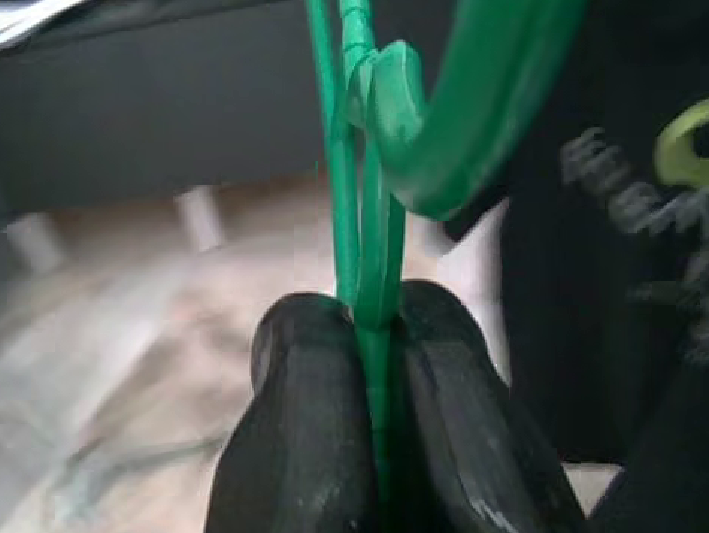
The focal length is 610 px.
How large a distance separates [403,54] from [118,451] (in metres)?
1.049

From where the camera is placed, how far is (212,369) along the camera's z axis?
1103 mm

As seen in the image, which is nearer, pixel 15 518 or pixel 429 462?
pixel 429 462

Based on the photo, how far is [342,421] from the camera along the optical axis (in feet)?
0.210

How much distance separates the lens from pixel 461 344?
7.6 centimetres

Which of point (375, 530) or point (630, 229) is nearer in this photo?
point (375, 530)

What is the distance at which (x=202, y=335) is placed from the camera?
117.3 centimetres

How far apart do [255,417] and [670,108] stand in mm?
394

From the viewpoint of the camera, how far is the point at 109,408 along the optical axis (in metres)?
1.059

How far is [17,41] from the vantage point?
1014 mm

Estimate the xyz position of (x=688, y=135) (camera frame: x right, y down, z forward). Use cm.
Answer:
(20.5, -8.1, 38.5)

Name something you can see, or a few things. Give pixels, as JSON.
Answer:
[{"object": "green hanger", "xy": [358, 147]}]

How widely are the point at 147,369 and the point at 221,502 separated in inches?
44.75

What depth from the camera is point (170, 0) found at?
0.977 meters

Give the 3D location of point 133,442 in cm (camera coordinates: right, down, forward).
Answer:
(-37.3, 29.8, 100.1)

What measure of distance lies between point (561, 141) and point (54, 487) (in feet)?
3.015

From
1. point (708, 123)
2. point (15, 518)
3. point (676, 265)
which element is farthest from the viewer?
point (15, 518)

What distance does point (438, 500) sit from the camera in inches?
2.38
